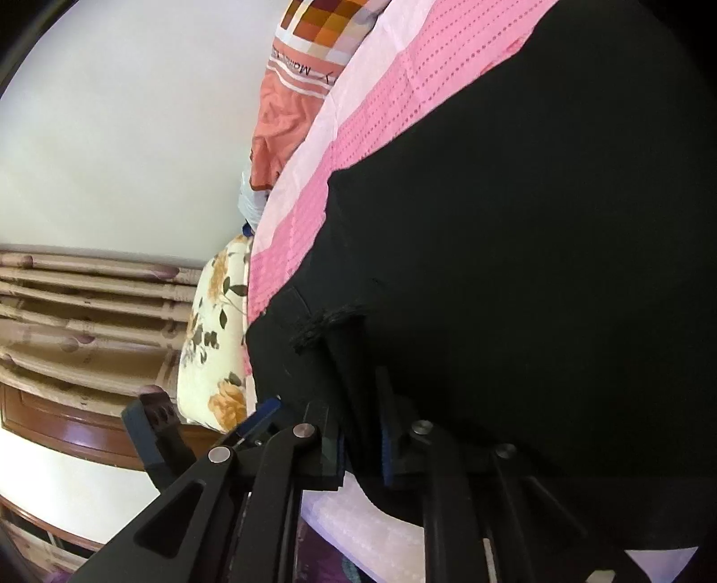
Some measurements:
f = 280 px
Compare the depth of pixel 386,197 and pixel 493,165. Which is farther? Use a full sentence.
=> Looking at pixel 386,197 and pixel 493,165, the one further back is pixel 386,197.
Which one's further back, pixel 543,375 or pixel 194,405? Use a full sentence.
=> When pixel 543,375 and pixel 194,405 are compared by camera distance, the farther is pixel 194,405.
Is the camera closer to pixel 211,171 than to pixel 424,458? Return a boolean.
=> false
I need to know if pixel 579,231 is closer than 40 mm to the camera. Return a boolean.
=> false
